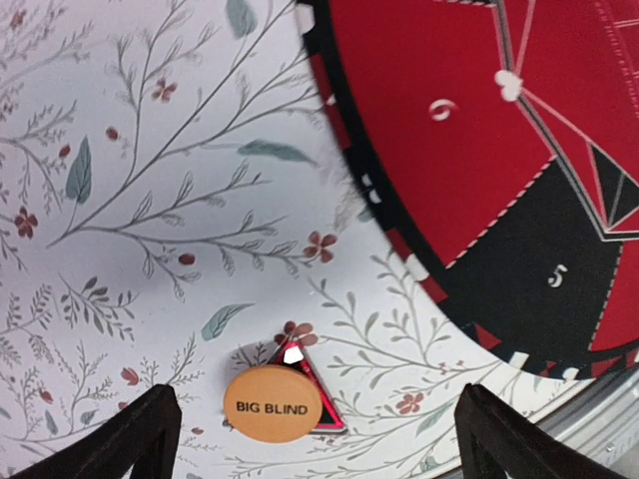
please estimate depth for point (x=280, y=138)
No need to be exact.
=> approx. 0.14 m
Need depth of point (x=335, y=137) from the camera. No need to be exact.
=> approx. 0.14 m
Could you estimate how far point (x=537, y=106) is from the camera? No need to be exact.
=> approx. 0.15 m
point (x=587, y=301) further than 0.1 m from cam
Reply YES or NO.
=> YES
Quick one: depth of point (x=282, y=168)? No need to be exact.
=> approx. 0.15 m
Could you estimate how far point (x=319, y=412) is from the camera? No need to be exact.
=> approx. 0.15 m
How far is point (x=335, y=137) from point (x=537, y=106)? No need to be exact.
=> approx. 0.11 m
